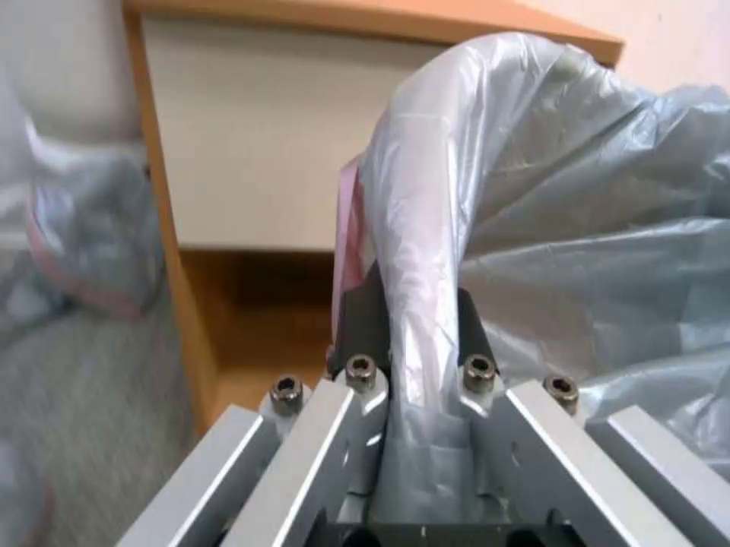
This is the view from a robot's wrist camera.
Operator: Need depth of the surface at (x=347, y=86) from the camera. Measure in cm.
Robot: 29.1 centimeters.
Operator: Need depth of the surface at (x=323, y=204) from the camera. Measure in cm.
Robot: 33.4 centimeters.
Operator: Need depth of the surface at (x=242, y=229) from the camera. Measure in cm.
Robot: 33.7 centimeters.
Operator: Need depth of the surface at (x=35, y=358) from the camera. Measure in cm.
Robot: 58.1 centimeters.
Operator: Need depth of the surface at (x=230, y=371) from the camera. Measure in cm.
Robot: 52.1 centimeters.
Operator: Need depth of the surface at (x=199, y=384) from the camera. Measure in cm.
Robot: 42.5 centimeters.
